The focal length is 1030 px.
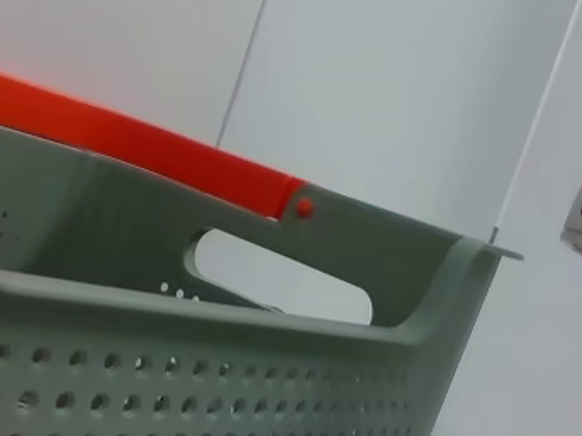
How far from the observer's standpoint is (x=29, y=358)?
0.721 ft

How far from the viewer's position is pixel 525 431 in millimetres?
901

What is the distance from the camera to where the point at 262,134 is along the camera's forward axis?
64.5 cm

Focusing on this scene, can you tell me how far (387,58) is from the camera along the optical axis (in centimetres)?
72.6

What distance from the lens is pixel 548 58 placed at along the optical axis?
2.999ft

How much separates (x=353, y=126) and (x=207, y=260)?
138 mm

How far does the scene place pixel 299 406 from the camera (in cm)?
30.6

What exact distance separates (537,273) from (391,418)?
1.918 ft

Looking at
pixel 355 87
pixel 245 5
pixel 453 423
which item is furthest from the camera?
pixel 453 423

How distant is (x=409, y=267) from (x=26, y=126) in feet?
0.655

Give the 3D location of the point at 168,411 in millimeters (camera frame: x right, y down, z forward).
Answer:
(-31, 49, 257)

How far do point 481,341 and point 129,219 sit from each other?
492 mm

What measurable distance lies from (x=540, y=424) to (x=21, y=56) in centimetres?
58.6

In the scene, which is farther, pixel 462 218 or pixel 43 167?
pixel 462 218

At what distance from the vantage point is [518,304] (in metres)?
0.917

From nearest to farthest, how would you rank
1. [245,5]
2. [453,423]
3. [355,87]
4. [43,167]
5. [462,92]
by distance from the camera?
[43,167], [245,5], [355,87], [462,92], [453,423]

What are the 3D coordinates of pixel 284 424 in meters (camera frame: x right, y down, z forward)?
(-0.002, 0.061, 0.300)

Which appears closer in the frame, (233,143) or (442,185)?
(233,143)

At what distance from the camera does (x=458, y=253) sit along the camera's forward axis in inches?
13.75

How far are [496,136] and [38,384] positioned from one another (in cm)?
70.6

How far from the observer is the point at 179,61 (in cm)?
57.4

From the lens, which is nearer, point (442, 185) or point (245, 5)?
point (245, 5)

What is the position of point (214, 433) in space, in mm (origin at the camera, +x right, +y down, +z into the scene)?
(-20, 58, 274)
